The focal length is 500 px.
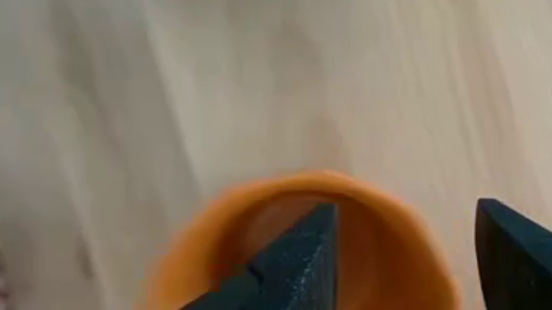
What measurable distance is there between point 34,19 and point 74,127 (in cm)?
6.2

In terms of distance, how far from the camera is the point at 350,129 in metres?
0.230

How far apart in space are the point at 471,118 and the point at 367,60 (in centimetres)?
5.7

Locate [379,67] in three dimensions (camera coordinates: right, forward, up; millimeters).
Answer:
(49, 229, 41)

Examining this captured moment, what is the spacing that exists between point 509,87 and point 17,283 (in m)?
0.273

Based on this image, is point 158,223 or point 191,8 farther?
point 158,223

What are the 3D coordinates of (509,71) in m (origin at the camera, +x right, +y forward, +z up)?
(0.113, 0.223, 0.041)

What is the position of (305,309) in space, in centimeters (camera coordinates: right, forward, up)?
(0.4, 6.8, -2.1)

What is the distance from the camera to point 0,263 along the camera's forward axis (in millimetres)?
290

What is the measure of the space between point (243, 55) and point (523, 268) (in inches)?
7.08

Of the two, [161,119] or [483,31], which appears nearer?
[483,31]

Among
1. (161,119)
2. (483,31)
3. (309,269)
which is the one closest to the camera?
(309,269)

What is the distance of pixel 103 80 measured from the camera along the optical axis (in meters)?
0.285

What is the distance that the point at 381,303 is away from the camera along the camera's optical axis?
198 mm

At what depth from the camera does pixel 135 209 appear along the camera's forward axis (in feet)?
0.933

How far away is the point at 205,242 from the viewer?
0.511ft

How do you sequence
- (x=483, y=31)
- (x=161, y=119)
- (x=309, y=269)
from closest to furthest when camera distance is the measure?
(x=309, y=269) < (x=483, y=31) < (x=161, y=119)

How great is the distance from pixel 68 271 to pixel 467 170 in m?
0.215

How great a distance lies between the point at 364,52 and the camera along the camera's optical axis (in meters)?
0.229

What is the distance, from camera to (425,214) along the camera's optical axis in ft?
0.746

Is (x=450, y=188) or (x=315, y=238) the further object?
(x=450, y=188)

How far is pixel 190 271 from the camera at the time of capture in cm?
15.3
